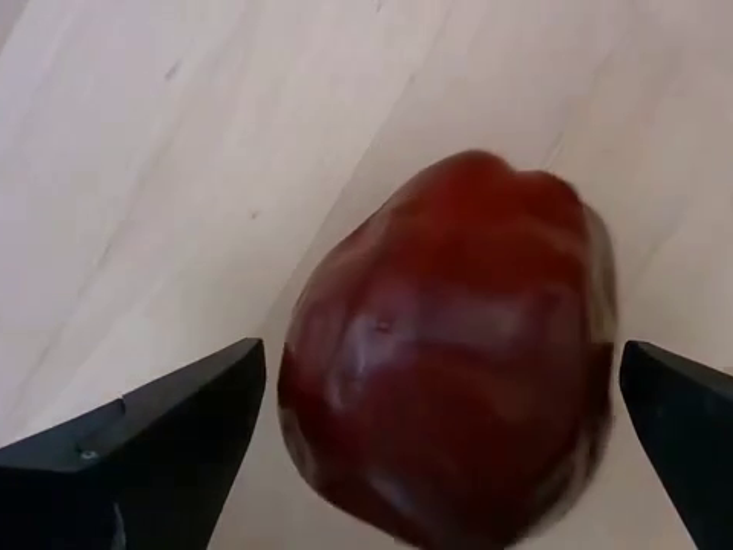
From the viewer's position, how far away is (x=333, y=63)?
14.2 cm

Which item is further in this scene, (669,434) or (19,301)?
(19,301)

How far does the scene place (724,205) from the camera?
0.502 feet

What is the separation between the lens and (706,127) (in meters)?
0.149

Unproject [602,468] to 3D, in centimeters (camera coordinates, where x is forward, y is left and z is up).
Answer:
(16.3, -8.1, -6.6)

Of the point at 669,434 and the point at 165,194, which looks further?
the point at 165,194

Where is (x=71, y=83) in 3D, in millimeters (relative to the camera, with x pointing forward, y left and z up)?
(140, 80, 52)

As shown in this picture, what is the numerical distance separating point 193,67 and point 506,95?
9.0 centimetres

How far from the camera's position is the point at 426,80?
14.4cm

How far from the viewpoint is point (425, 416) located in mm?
88

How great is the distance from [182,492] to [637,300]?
144mm

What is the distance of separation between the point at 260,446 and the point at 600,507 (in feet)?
0.388

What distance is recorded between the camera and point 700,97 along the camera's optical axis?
14.8cm

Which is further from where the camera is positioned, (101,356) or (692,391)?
(101,356)

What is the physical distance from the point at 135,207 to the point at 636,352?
0.137m

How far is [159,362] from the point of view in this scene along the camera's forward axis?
0.497 ft

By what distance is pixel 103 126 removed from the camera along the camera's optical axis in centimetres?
14.2
